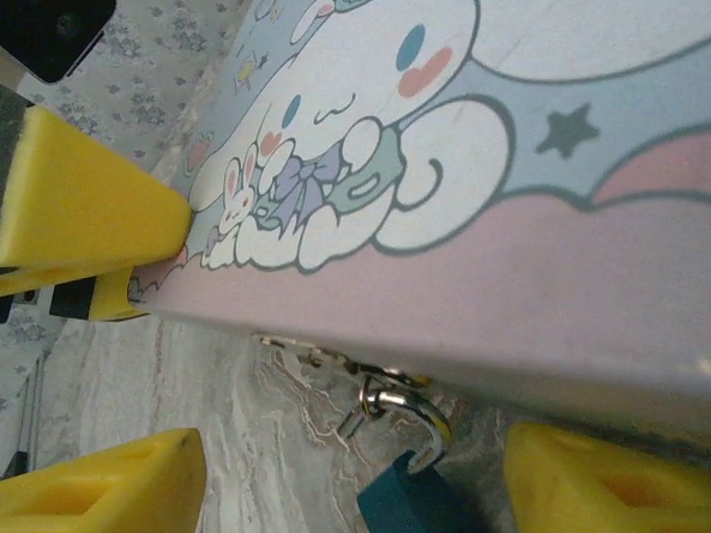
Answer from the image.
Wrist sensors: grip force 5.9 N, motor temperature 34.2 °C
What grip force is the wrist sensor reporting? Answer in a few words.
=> 5.9 N
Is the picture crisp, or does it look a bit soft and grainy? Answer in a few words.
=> A bit soft and grainy
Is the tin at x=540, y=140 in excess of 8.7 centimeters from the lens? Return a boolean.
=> false
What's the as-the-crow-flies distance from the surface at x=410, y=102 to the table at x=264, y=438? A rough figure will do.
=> about 16 centimeters
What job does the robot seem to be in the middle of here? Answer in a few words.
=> Handling a padlock on a box latch
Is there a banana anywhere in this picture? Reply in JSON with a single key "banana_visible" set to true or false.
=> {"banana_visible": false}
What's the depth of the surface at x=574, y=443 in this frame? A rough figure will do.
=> about 8 centimeters
